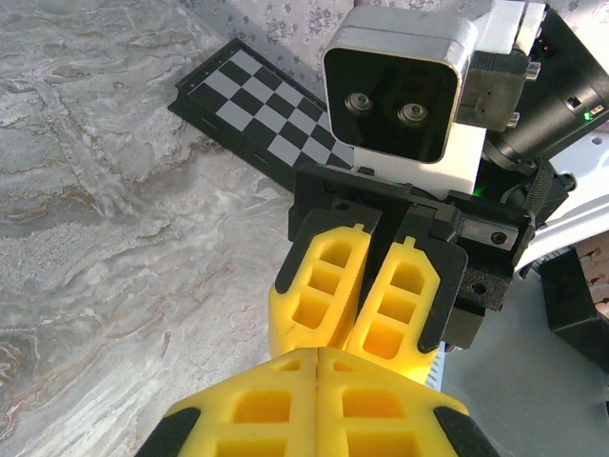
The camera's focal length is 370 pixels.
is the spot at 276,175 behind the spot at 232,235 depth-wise Yes.
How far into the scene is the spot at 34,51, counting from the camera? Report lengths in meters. 0.434 m.
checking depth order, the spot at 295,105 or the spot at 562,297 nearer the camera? The spot at 295,105.
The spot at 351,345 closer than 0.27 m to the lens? Yes.
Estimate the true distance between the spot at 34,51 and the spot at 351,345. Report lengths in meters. 0.524 m.
